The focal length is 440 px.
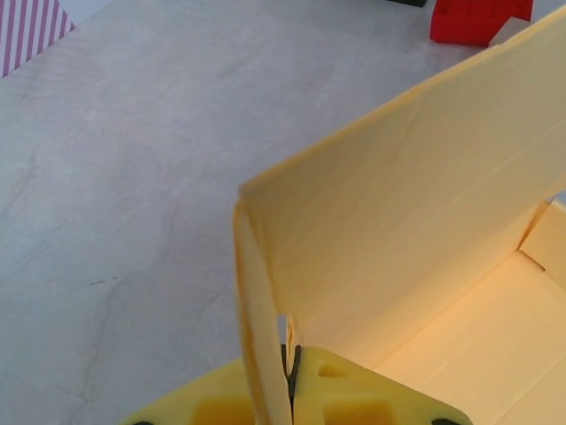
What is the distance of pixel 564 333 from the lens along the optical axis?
0.661ft

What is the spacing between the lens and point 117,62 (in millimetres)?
380

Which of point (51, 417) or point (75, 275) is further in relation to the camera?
point (75, 275)

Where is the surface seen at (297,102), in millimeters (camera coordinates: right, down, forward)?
(11, -80, 316)

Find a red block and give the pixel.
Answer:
[480, 18]

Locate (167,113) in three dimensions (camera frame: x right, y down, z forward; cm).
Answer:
(-8.9, -7.6, 33.4)

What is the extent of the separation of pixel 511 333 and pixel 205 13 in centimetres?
35.5

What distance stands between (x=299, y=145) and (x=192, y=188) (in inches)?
3.03

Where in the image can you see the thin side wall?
(255, 309)

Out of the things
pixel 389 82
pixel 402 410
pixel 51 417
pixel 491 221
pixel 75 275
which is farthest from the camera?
pixel 389 82

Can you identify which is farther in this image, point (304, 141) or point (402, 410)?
point (304, 141)

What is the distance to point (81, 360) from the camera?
0.242 m

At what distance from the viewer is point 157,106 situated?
1.119 ft

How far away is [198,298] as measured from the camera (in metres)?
0.249

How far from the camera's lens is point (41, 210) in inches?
12.04

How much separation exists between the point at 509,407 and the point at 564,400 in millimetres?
24

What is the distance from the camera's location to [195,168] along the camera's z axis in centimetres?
30.0

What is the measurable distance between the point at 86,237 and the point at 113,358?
3.42 inches

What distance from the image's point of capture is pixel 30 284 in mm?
275
